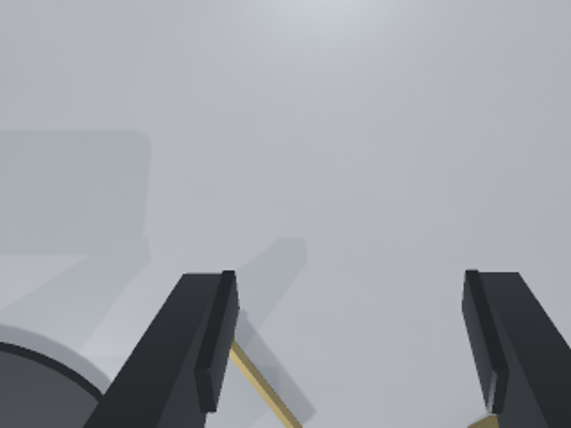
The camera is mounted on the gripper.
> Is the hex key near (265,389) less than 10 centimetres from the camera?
Nope.
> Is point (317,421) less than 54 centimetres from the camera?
Yep.
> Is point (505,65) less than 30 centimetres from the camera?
Yep.
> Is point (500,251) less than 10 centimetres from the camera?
Nope.
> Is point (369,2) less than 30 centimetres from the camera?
Yep.
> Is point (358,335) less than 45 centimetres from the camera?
Yep.
